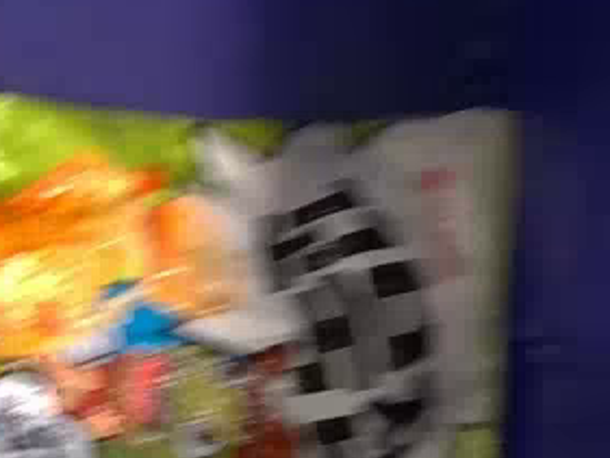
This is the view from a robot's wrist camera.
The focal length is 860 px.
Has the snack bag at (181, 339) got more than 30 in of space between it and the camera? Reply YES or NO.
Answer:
NO
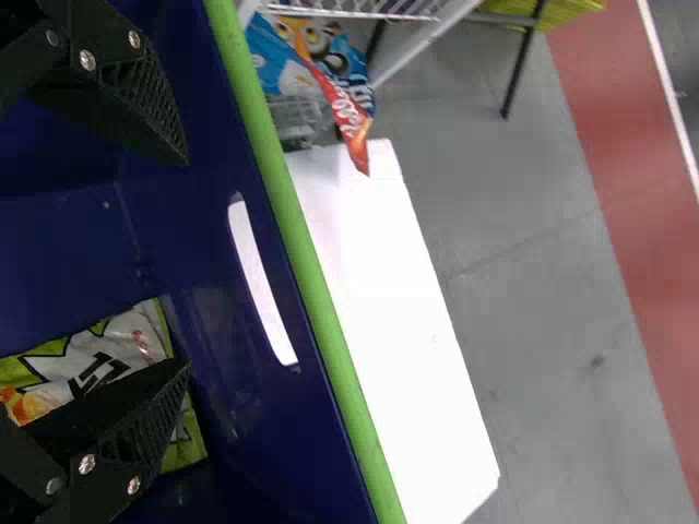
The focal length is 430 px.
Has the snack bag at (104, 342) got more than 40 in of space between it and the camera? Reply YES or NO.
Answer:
NO
